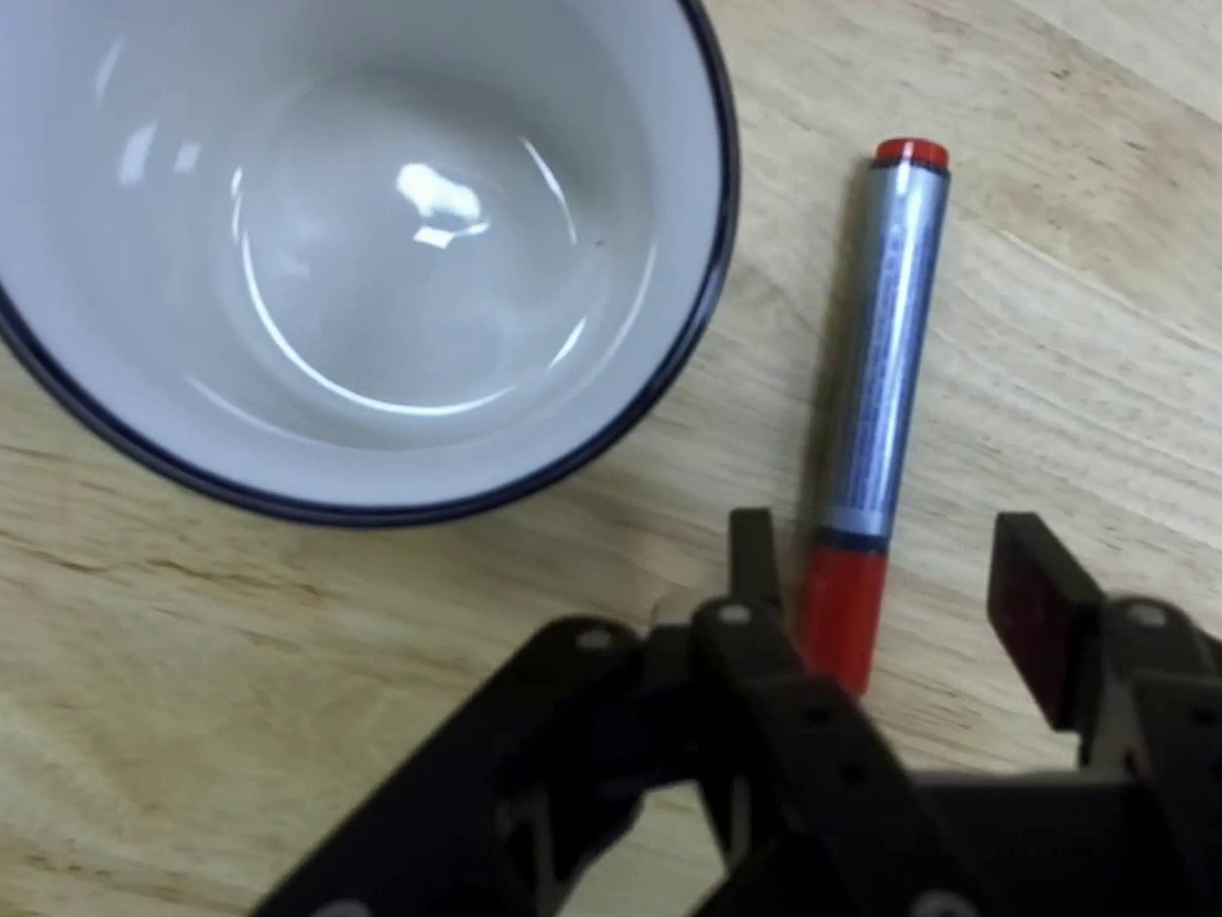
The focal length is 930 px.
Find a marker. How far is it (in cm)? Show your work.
Pixel: (905, 205)
Opposite edges: (838, 409), (910, 420)
Apparent size = √((910 − 838)² + (420 − 409)²) = 73 px
Real size ≈ 1.7 cm
Depth = focal length × real size ÷ apparent size = 930 × 1.7 ÷ 73 = 21.7 cm
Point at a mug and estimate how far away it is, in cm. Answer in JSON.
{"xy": [340, 224], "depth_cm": 18.8}
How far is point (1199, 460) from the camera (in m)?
0.248
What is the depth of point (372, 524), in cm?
11.9
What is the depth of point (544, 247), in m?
0.197
